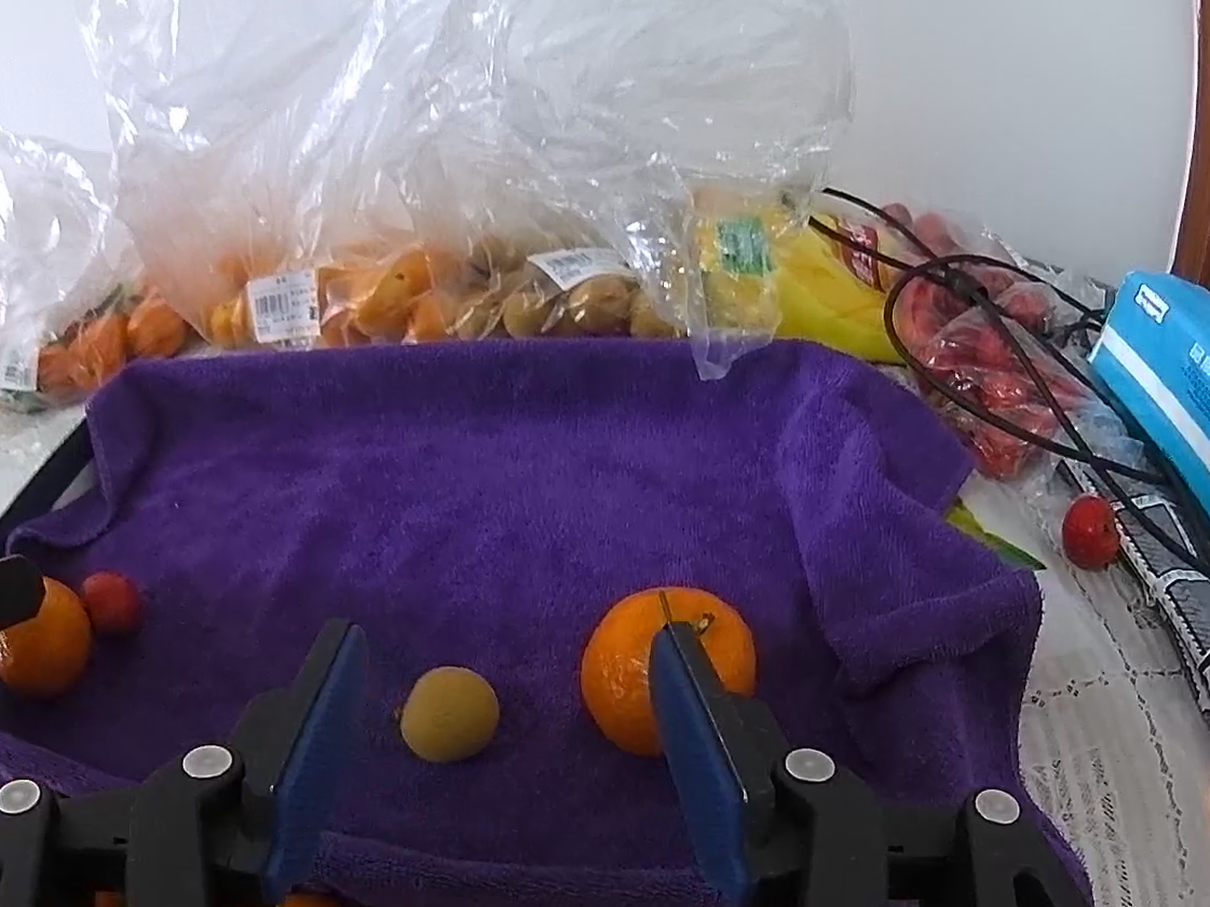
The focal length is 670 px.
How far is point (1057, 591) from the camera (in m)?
0.172
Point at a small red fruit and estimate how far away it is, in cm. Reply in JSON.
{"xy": [114, 601], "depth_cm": 19.9}
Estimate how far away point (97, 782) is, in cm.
12.9
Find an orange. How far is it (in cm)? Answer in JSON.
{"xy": [612, 669], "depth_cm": 15.0}
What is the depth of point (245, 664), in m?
0.196
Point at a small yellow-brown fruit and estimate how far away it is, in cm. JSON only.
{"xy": [450, 718], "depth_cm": 15.7}
